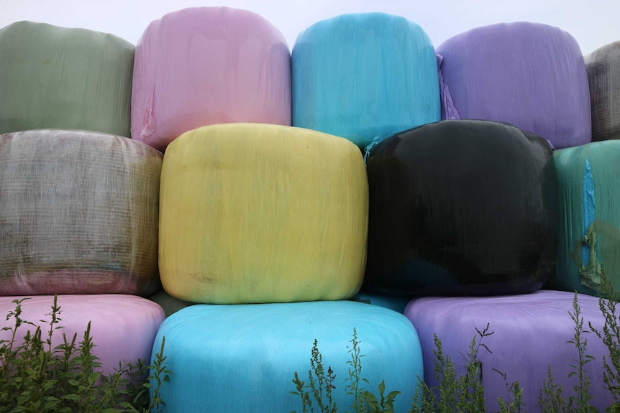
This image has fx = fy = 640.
**Question:** Edge to edge, how wide is the black wrapped bale at (460, 210)?
**Answer:** Just about 1.33 meters.

**Question:** From where this photo was taken, how far away is the black wrapped bale at (460, 210)?
**Answer:** Roughly 4.41 meters from the viewpoint.

